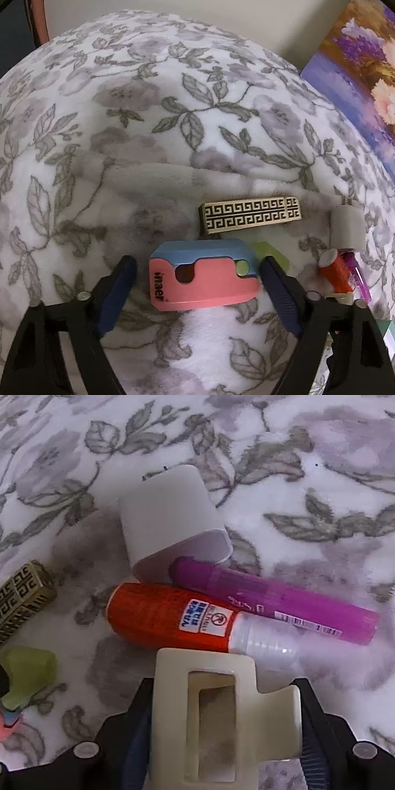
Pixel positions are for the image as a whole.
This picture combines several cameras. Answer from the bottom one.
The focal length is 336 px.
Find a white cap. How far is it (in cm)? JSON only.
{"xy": [167, 520], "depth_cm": 13.5}
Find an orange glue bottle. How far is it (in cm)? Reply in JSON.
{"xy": [183, 618], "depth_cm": 12.3}
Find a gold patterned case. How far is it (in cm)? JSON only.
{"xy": [3, 620], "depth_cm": 14.7}
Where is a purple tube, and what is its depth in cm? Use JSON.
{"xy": [270, 601], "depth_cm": 12.4}
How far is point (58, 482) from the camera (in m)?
0.197
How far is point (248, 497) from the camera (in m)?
0.161
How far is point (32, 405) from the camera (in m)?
0.259
